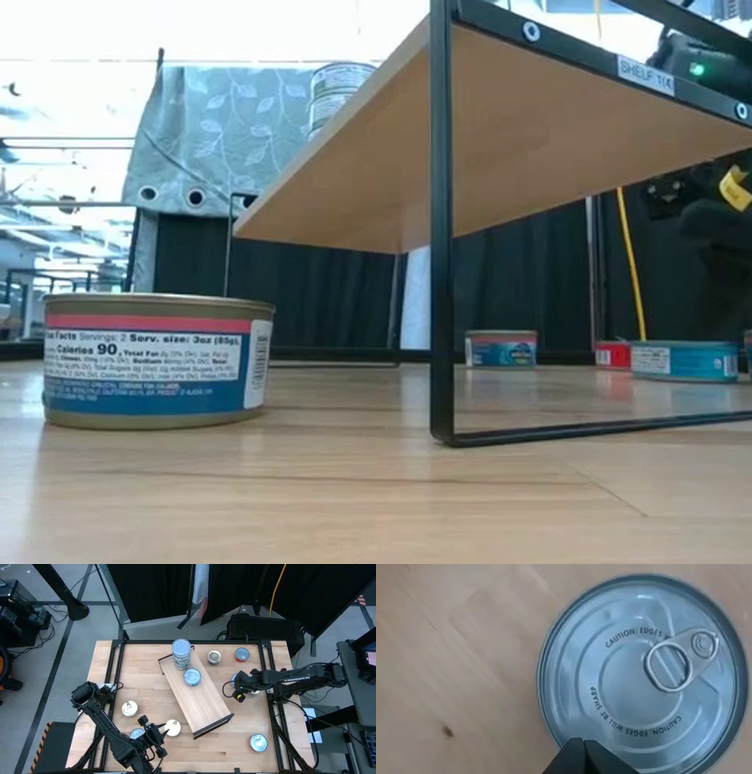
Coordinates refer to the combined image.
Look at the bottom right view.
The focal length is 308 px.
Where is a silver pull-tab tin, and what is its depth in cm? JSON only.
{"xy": [643, 677], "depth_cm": 14.8}
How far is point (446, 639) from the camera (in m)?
0.14
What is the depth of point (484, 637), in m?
0.15
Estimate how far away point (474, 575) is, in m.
0.15
